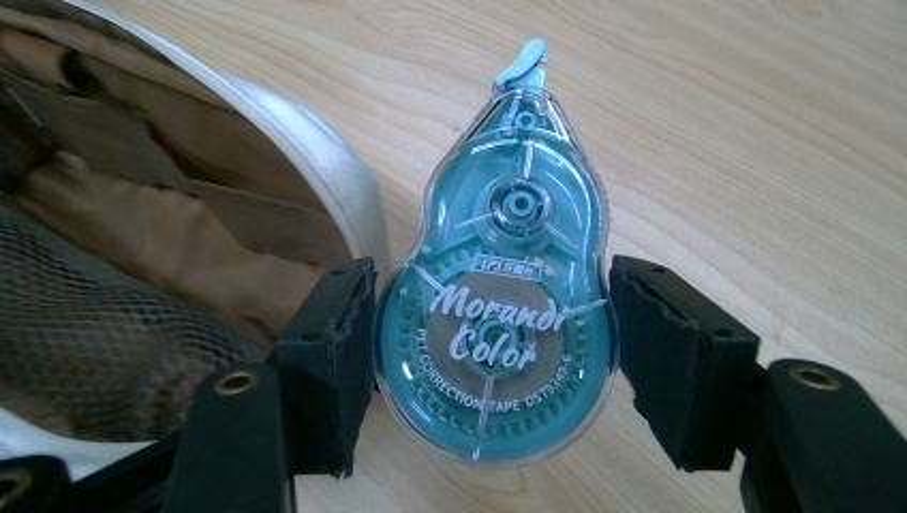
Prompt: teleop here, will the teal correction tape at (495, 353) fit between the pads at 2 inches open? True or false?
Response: True.

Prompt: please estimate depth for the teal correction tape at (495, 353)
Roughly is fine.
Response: Somewhere near 8 centimeters.

